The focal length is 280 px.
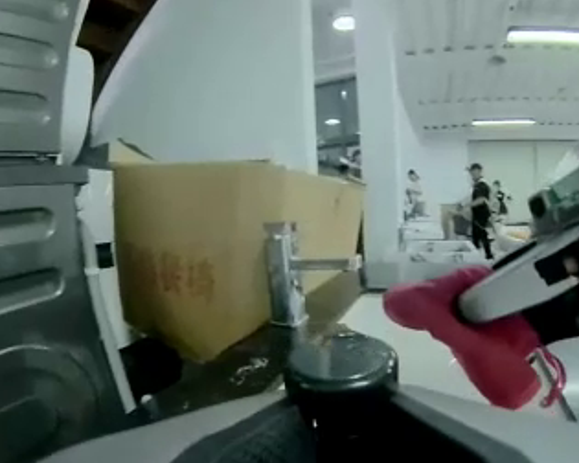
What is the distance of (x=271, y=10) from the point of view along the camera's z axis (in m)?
1.088

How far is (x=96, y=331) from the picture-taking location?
0.439 metres

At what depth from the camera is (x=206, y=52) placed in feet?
4.163

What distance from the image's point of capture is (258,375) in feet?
0.988

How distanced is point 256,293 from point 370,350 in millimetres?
438

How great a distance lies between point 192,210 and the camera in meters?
0.541

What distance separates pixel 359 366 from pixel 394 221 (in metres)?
1.749

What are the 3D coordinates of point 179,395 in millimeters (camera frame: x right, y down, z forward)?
(-125, 175, 269)

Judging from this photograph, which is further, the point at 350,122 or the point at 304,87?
the point at 350,122

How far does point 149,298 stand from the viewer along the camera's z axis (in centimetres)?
64.9

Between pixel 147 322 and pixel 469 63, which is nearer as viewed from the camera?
pixel 147 322

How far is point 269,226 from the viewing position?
43.5 cm

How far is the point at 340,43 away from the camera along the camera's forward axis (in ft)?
10.214

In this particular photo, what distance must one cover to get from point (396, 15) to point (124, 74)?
2418 mm

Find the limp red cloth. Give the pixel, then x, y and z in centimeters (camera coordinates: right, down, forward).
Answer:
(465,329), at (11.6, 6.5, 15.4)

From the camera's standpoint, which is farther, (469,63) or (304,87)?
(469,63)

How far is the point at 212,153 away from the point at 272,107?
36.2cm

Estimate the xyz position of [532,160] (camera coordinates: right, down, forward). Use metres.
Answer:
(4.440, -1.445, 3.935)
